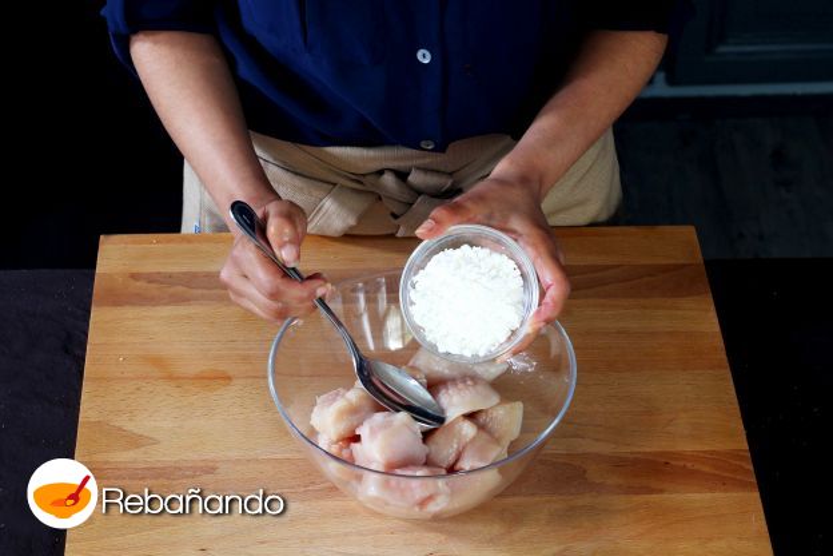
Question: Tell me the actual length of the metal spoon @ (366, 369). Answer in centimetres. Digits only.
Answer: 21.5

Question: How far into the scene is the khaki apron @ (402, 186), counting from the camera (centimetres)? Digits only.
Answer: 133.9

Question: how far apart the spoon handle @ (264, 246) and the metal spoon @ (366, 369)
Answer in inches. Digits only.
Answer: 4.7

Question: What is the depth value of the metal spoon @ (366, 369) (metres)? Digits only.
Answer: 1.140

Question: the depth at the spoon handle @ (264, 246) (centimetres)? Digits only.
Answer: 110.0

